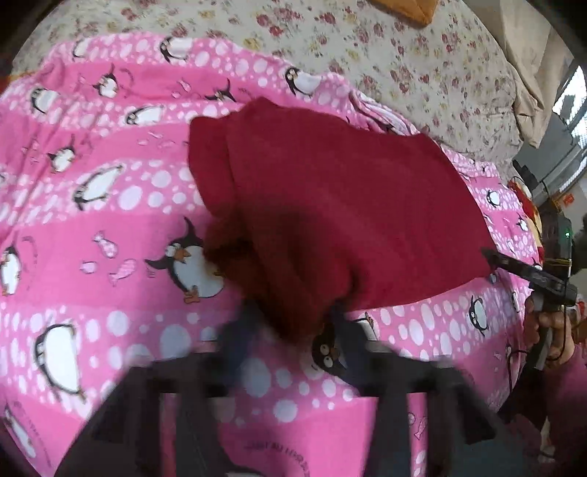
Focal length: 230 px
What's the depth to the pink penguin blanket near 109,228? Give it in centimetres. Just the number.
11.9
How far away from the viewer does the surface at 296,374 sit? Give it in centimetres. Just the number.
11.4
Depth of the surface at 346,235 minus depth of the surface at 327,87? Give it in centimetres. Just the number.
-12.5
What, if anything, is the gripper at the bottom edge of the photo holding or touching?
It does not appear to be holding anything, as its blurry dark fingers are apart in front of the cloth and blanket.
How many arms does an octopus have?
An octopus has eight arms.
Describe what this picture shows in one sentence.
A crumpled dark red cloth lies on a pink blanket patterned with penguins and pale dots, with blurry dark gripper fingers in the foreground and a hand holding another dark gripper at the right.
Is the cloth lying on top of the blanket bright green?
No, it is dark red.
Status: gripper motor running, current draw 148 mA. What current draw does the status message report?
The reported current draw is 148 mA.
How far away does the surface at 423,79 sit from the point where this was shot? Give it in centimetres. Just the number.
32.8
